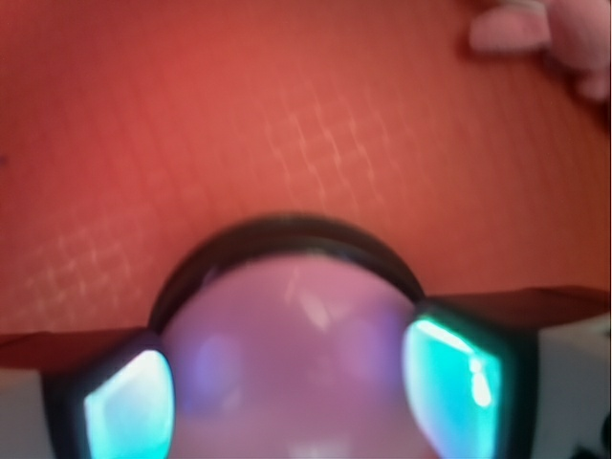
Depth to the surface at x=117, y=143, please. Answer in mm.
Estimated at 94mm.
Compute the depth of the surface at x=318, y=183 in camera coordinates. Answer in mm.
Its depth is about 99mm.
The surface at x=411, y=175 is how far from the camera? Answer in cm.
Looks like 10.1cm.
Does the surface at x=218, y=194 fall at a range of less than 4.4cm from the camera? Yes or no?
no
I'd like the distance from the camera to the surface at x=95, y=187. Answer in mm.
Roughly 94mm from the viewpoint.
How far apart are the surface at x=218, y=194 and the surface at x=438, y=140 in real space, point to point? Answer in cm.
roughly 7.3cm
